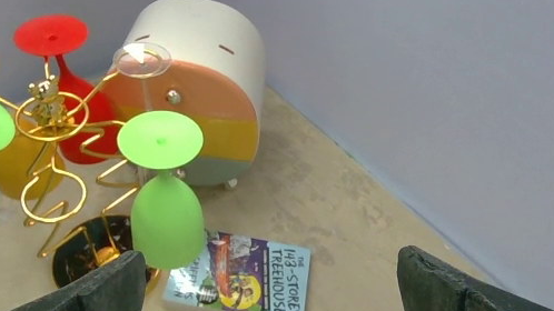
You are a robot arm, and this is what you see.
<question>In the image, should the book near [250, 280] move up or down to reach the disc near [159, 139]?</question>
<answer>up</answer>
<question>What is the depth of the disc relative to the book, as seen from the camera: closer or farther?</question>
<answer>closer</answer>
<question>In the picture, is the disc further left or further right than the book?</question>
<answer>left</answer>
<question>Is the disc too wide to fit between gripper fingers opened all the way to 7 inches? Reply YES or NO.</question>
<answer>NO</answer>
